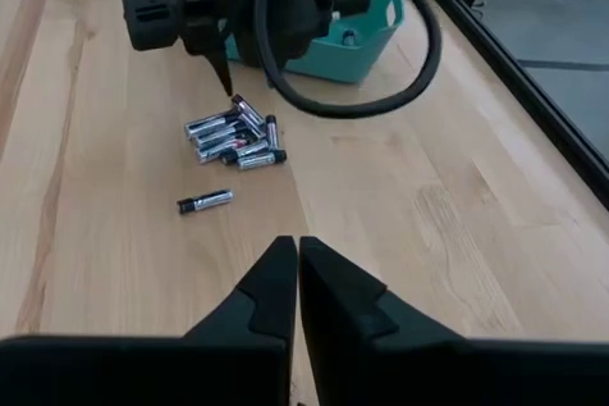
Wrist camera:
To line the gripper up with the silver battery @ [206, 154], it needs to move 2.2 inches left.
The distance between the lens and the silver battery @ [206, 154] is 13.7 inches.
